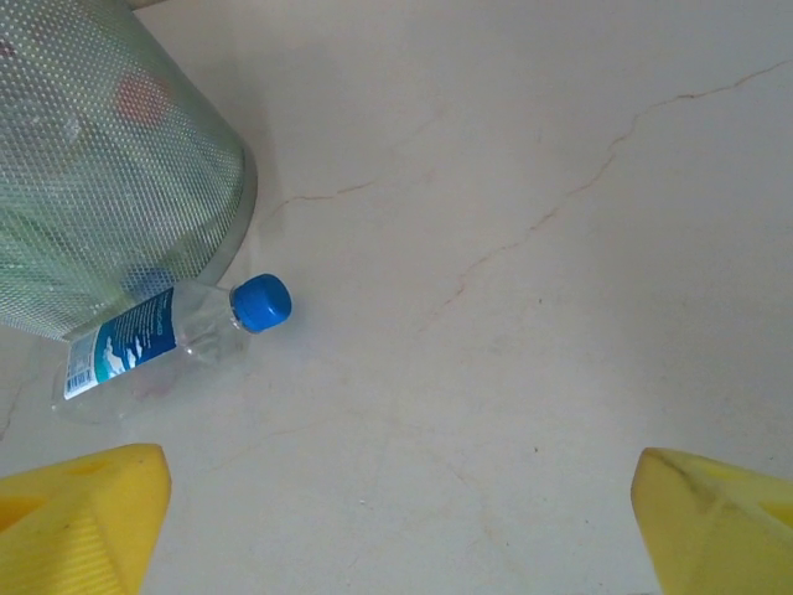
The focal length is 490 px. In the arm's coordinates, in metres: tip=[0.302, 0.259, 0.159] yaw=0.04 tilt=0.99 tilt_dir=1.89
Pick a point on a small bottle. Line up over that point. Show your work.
Small bottle: at (193, 327)
Spot straight below the gripper: (527, 511)
Offset right in the image ≈ -0.166 m
Offset up in the image ≈ 0.095 m
Image right, in the arm's axes = (cos(yaw), sin(yaw)) = (cos(0.04), sin(0.04)) = (0.999, 0.040)
Image up, in the arm's axes = (-sin(yaw), cos(yaw)) = (-0.040, 0.999)
Move = offset right × image right + offset up × image up = -0.166 × (0.999, 0.040) + 0.095 × (-0.040, 0.999) = (-0.170, 0.088) m
New position = tip + move = (0.302, 0.259) + (-0.170, 0.088) = (0.132, 0.347) m
Length of the move = √((-0.170)² + 0.088²) = 0.191 m
Lined up before moving (within 0.02 m)? 0.191 ≥ 0.02, so no
